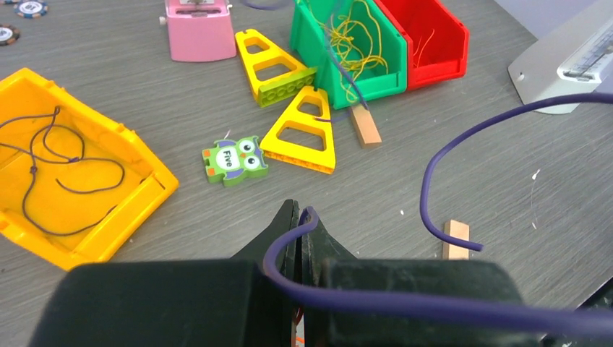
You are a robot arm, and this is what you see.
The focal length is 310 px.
<question>Nudge the yellow triangle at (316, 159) a little leftward in the picture: are the wooden block at (456, 229) and the yellow triangle then closer together or further apart?
Options: closer together | further apart</question>
<answer>further apart</answer>
<question>Were the photo printed and hung upside down on a wall, which of the yellow triangle or the wooden block at (456, 229) would be seen nearer the floor?
Options: the wooden block | the yellow triangle</question>
<answer>the yellow triangle</answer>
<question>Suppose the wooden block at (456, 229) gets flicked horizontally so it leaves the picture as soon as possible. Does it go left or right?
Options: right | left</question>
<answer>right</answer>
